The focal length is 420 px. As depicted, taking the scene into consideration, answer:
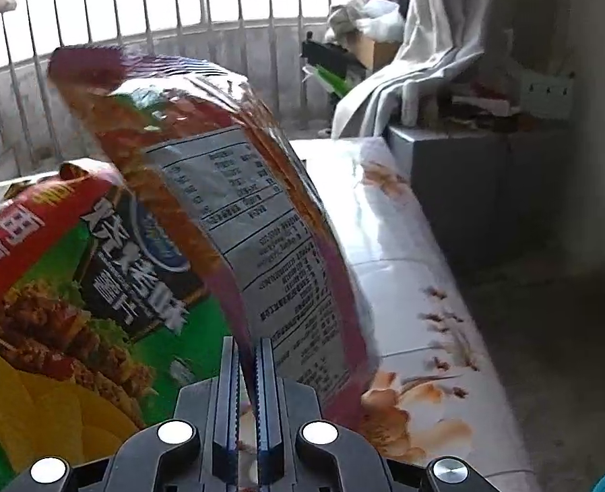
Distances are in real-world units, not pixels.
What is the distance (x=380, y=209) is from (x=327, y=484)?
379 mm

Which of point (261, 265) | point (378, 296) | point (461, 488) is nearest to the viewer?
point (461, 488)

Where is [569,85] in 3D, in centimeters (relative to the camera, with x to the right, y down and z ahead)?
(76.7, -44.5, 93.3)

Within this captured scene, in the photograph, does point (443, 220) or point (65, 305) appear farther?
point (443, 220)

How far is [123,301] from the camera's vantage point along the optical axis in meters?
0.170

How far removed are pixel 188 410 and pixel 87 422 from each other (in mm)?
95

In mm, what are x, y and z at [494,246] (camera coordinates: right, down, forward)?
(538, -1, 1073)

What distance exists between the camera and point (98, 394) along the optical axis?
156mm

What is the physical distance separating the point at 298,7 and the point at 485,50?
1.279 meters

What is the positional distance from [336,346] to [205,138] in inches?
3.54

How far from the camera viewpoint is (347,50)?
1517mm

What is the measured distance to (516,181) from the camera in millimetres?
977

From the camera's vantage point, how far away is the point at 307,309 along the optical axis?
14.3 centimetres

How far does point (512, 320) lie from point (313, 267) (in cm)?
97.9

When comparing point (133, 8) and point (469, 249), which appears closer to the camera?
point (469, 249)

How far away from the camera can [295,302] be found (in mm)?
138

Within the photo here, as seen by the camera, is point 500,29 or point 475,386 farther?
point 500,29

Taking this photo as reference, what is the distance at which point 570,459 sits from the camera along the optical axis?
0.615 meters

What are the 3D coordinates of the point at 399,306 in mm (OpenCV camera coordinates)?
(74, 45, 306)

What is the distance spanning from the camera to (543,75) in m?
0.925

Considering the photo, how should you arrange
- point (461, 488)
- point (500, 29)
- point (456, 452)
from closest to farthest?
1. point (461, 488)
2. point (456, 452)
3. point (500, 29)

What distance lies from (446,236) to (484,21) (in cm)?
55.4

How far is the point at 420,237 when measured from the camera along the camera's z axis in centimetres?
39.9
